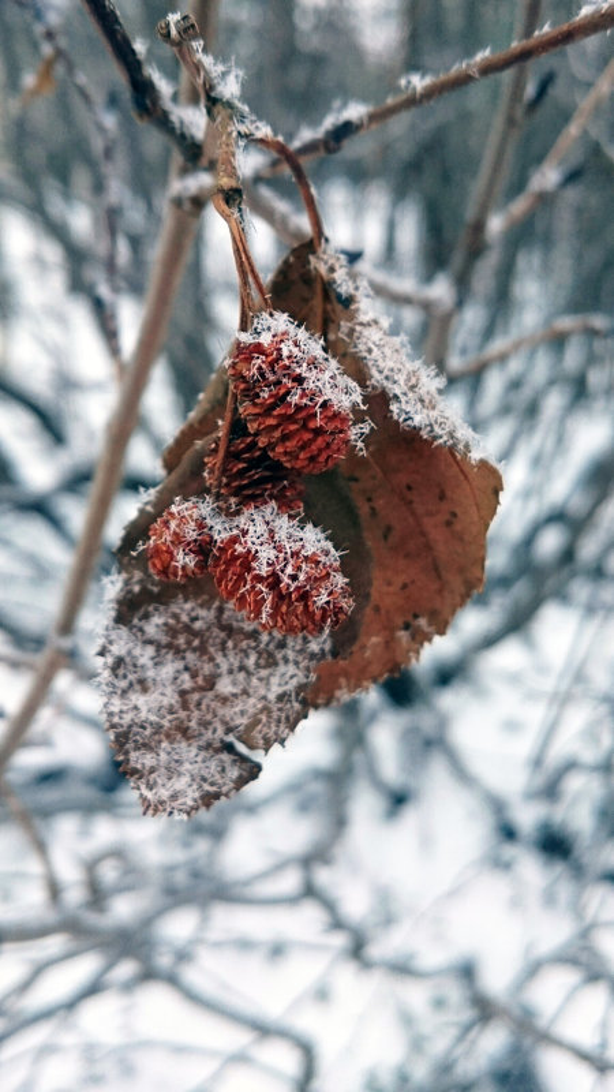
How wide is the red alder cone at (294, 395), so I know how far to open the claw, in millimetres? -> Probably around 11 mm.
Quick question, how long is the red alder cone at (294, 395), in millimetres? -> About 16 mm.
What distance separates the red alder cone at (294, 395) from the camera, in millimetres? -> I'd say 88 mm.
